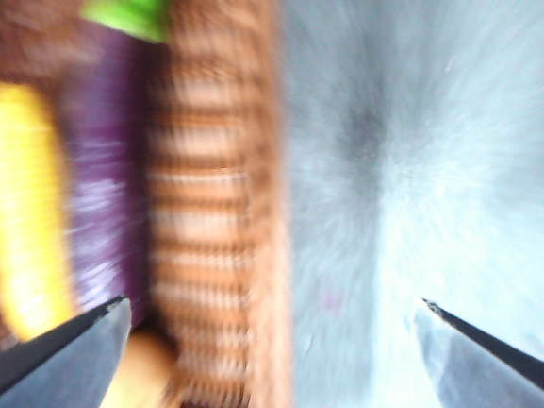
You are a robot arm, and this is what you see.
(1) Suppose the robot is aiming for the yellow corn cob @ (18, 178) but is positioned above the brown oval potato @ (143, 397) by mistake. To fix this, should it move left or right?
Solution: left
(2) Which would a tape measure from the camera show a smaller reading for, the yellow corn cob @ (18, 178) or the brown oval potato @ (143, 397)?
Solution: the brown oval potato
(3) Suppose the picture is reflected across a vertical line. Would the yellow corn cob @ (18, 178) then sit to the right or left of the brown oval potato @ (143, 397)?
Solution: right
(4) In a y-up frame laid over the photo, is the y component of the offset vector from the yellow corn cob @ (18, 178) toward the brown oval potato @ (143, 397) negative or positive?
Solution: negative
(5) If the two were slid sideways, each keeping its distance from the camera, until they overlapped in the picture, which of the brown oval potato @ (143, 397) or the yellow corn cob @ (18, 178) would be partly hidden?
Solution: the yellow corn cob
